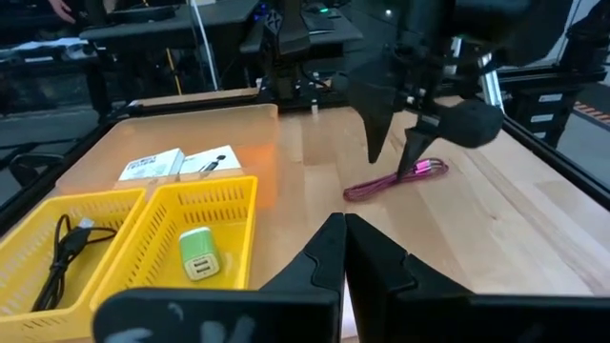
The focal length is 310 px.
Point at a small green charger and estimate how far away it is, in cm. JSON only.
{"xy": [197, 247], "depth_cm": 28.6}
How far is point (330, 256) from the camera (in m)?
0.072
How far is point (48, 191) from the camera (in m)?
0.443
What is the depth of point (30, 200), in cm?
41.7
